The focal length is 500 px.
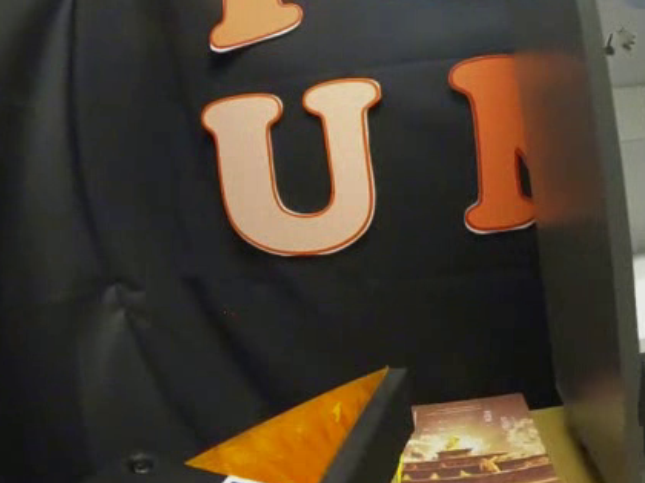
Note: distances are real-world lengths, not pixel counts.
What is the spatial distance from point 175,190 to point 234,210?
136 mm

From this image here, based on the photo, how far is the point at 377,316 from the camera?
2.668 feet

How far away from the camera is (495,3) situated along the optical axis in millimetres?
691

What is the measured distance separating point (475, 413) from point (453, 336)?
0.201 meters

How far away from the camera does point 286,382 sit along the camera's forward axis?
90.0 cm

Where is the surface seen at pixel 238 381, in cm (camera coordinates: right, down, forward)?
(-18.3, 30.9, 93.4)

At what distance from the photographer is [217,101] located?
83.0 centimetres

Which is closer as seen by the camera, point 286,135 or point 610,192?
point 610,192

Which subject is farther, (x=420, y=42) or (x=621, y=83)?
(x=420, y=42)

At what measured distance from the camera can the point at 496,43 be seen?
70.0 centimetres

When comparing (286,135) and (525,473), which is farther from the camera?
(286,135)

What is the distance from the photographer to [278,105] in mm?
801

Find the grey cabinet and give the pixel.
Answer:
[581, 236]

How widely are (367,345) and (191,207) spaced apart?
1.350ft

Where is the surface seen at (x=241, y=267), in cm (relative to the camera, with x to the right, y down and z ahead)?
(-14.7, 5.6, 88.0)

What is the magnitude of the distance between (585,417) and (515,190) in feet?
1.329

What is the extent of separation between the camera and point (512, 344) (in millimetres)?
773

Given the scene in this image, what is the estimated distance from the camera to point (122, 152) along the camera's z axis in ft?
2.863
